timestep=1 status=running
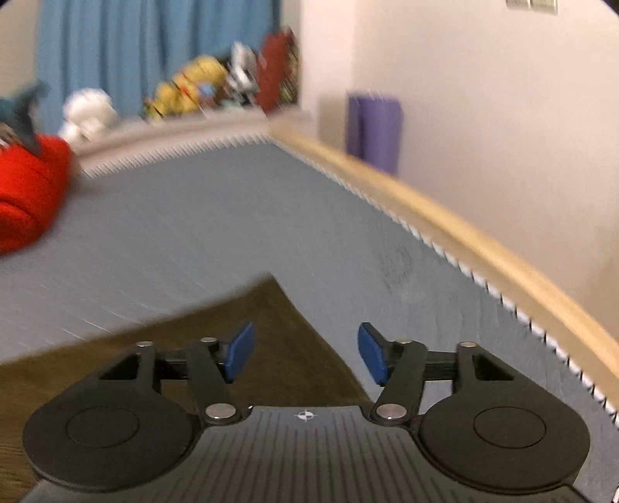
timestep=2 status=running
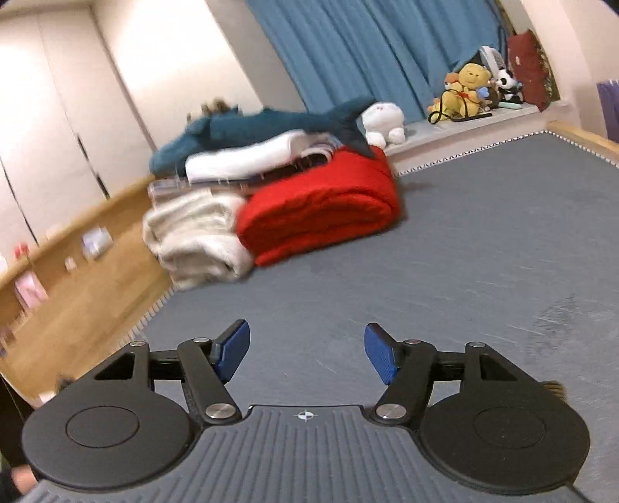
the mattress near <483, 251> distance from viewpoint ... 580 mm
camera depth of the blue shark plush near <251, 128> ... 1030 mm
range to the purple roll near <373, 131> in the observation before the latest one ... 969 mm
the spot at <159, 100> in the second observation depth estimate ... 1394 mm
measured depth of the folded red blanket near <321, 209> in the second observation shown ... 875 mm
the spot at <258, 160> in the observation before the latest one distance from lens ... 929 mm
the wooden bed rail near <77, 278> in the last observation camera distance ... 973 mm
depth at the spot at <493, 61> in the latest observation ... 1081 mm
